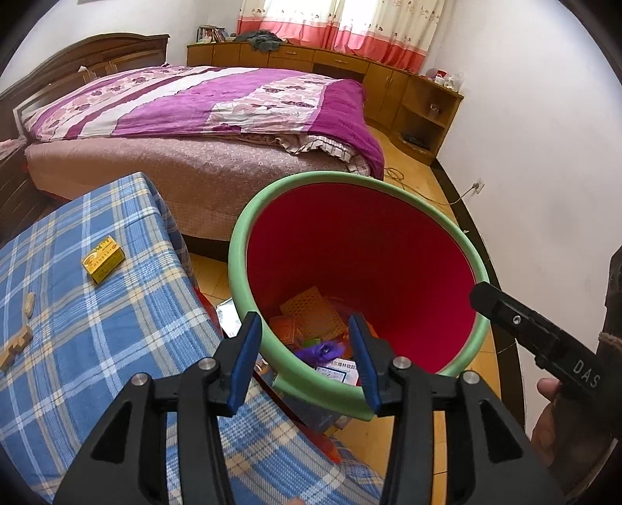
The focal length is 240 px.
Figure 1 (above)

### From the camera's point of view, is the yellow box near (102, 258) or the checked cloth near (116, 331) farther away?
the yellow box

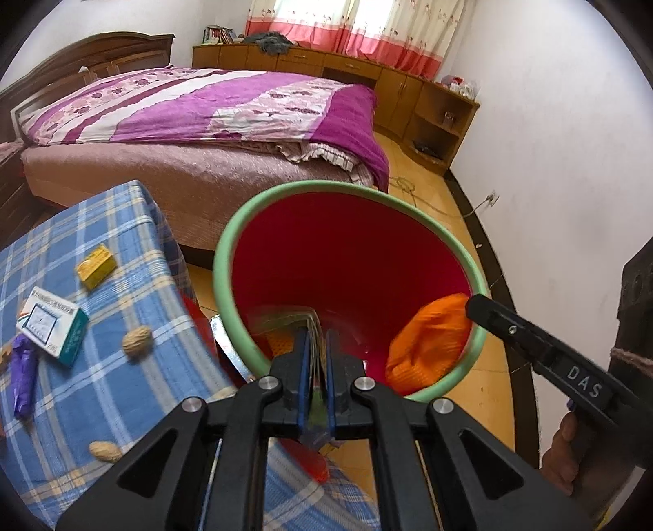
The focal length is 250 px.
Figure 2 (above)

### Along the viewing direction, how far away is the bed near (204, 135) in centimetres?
53.9 cm

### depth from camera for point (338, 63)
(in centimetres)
200.0 cm

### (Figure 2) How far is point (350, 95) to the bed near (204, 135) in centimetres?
81.3 cm

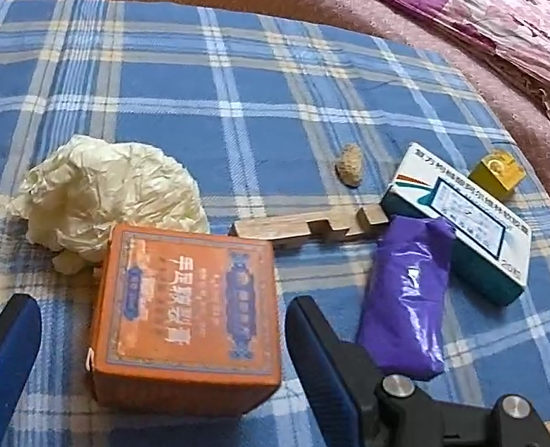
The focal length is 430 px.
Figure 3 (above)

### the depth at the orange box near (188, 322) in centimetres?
10.4 cm

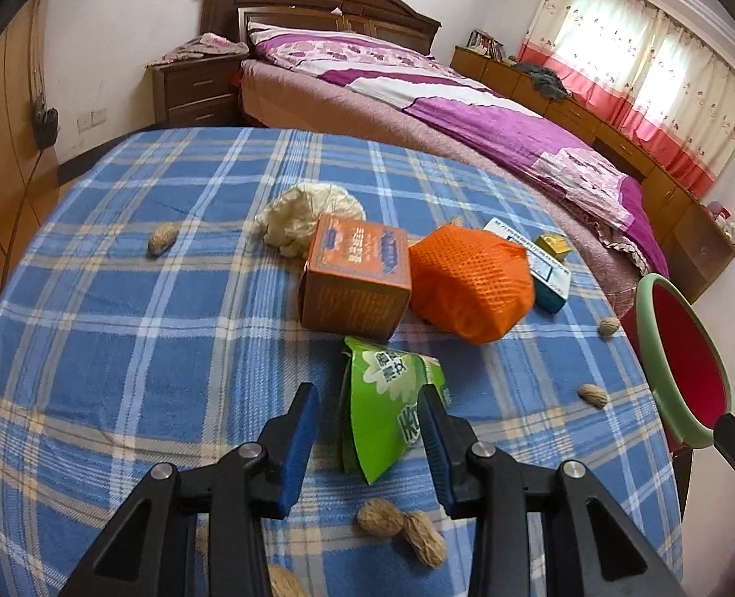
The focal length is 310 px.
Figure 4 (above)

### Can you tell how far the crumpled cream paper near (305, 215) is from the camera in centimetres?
17.4 cm

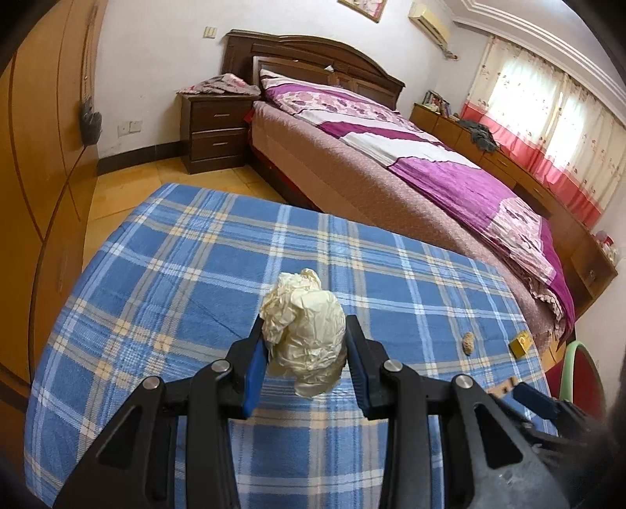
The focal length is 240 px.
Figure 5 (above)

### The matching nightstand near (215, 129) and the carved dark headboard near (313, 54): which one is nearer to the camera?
the matching nightstand

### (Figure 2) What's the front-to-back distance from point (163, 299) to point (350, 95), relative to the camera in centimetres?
83.0 cm

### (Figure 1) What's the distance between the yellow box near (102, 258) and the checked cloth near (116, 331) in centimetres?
7.0 cm

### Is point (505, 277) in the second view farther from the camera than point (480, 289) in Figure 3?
yep

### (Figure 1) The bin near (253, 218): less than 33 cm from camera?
yep

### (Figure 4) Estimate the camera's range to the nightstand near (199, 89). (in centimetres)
107.7 cm

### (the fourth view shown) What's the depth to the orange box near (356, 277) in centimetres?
13.3 cm

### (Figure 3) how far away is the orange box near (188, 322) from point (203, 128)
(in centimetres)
13.2 cm

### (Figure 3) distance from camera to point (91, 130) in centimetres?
19.1 cm

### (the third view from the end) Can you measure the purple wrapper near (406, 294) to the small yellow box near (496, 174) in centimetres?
13.3 cm

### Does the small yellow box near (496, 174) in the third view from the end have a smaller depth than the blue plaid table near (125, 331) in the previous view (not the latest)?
nope

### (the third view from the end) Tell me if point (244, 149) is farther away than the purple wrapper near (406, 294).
yep

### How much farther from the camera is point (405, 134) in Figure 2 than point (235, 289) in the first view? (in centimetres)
202.8 cm

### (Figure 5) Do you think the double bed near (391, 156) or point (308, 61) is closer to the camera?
the double bed near (391, 156)

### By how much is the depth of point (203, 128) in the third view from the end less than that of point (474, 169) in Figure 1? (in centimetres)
106.5 cm

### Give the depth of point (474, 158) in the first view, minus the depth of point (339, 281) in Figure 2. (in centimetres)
92.2 cm

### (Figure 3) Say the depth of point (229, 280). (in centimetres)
11.5 cm

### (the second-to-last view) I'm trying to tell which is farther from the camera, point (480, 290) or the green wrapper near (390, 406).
point (480, 290)

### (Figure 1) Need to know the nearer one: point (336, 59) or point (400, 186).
point (400, 186)

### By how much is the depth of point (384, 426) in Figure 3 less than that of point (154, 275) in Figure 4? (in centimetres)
8.0 cm

